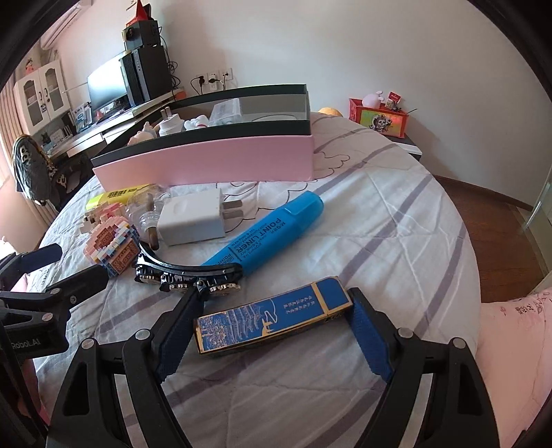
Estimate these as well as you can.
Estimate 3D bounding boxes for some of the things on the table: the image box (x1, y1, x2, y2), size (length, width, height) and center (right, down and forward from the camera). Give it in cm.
- black hair clip: [134, 242, 243, 295]; [7.6, 2.4, 1.6]; [-5.6, 3.1, 11.7] cm

